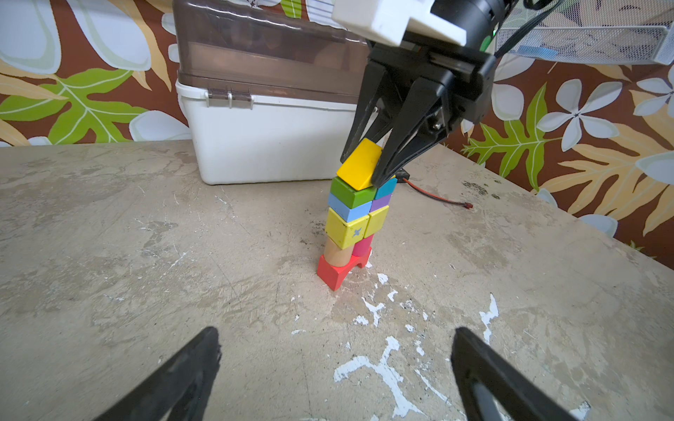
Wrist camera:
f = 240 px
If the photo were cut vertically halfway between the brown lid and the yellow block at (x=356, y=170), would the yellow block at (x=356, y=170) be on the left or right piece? Right
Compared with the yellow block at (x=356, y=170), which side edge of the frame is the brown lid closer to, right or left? Left
